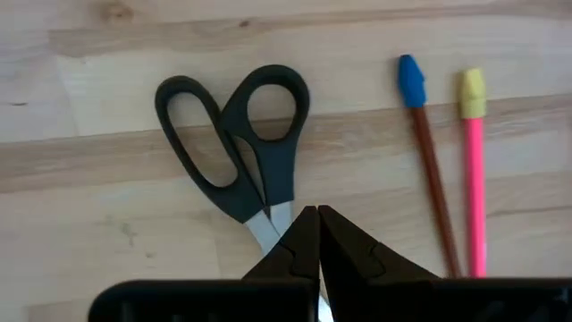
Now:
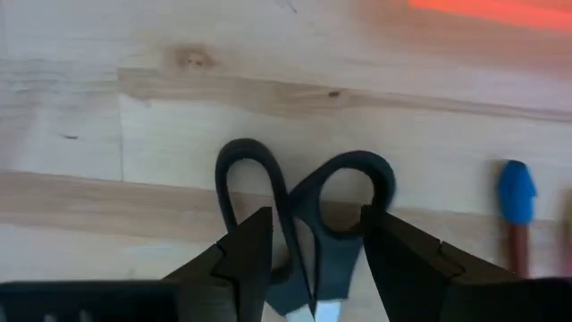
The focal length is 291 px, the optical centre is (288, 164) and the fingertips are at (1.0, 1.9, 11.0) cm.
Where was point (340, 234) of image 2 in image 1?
[272, 142]
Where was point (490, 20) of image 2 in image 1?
out of view
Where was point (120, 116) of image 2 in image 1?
[60, 77]
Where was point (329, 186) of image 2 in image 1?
[257, 105]
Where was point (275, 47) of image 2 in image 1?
out of view
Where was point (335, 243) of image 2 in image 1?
[271, 151]
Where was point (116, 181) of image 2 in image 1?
[73, 137]
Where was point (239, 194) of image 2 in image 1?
[183, 128]
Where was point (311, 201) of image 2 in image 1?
[241, 118]
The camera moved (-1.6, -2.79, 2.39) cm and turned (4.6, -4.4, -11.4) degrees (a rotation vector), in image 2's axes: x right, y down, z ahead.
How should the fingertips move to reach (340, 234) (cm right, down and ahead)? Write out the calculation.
Match in image 1: (272, 142)
Lens distortion: small
With the camera's turn undone = (272, 142) rotated by (-4.6, 4.4, 11.4) degrees = (297, 165)
Parallax in y = 165 − 234 = -69 px
Pixels from centre = 165 − 164 = 1 px
Depth = (focal length × move down − pixels from centre × move ahead) ÷ parallax = (291 × (-2.79) − 1 × 2.39) ÷ (-69) = (-811.89 − 2.39) ÷ (-69) = -814.28 ÷ (-69) = 11.8 cm
Right of the camera = (x − centre x) × depth ÷ focal length = (340 − 288) × 11.8 ÷ 291 = 2.1 cm
Down from the camera = (y − centre y) × depth ÷ focal length = (234 − 164) × 11.8 ÷ 291 = 2.8 cm
Offset = (right, down, depth) − fingertips = (2.1, 2.8, 11.8) − (1.0, 1.9, 11.0) = (1.1, 0.9, 0.8) cm
Is that point where the fingertips would close? maybe
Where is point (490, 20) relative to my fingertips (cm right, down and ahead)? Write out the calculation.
Match in image 1: out of view, so can't triangulate
Depth ≈ 10.9 cm
Right of the camera ≈ 7.7 cm
Down from the camera ≈ -5.5 cm
Offset = (right, down, depth) − fingertips = (7.7, -5.5, 10.9) − (1.0, 1.9, 11.0) = (6.7, -7.4, -0.1) cm
Is that point where the fingertips would close? no
